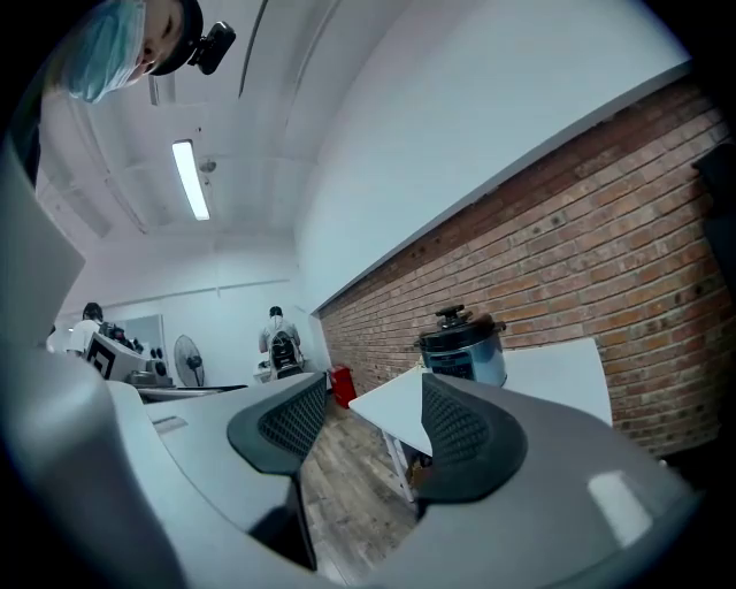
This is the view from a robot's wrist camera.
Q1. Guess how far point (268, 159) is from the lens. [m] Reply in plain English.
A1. Point (268, 159) has a depth from the camera of 1.632 m.

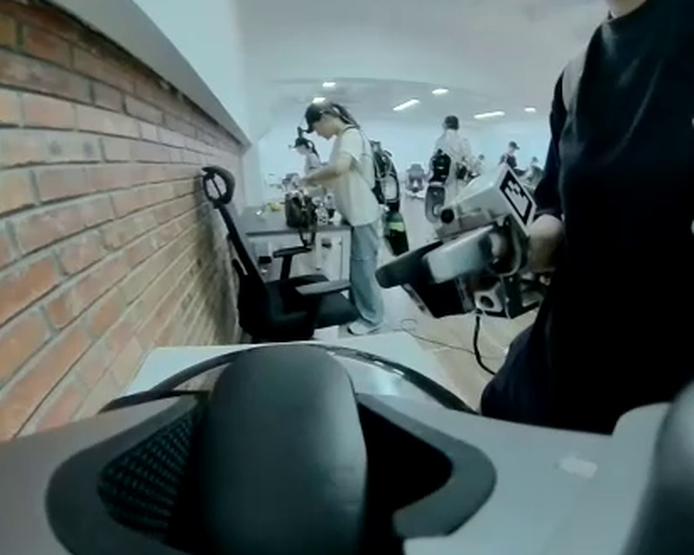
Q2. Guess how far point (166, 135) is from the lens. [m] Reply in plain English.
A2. Point (166, 135) has a depth from the camera of 0.593 m.

